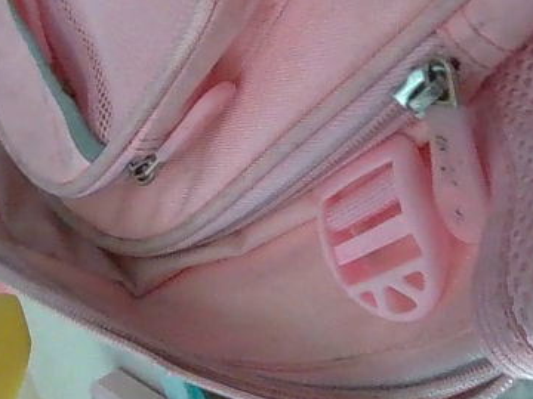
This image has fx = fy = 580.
**Question:** In a selfie-style mirrored version of this photo, is the pink buckle at pixel [369, 257] on the right side?
**Answer:** no

**Question:** A scan reads the image's pixels row by row starting from the bottom. Which does it reach first, the silver zipper slider at pixel [428, 86] or the pink buckle at pixel [369, 257]?
**Answer:** the pink buckle

**Question:** Rejecting the object shown higher in the frame, which of the silver zipper slider at pixel [428, 86] or the pink buckle at pixel [369, 257] would be chosen?
**Answer:** the pink buckle

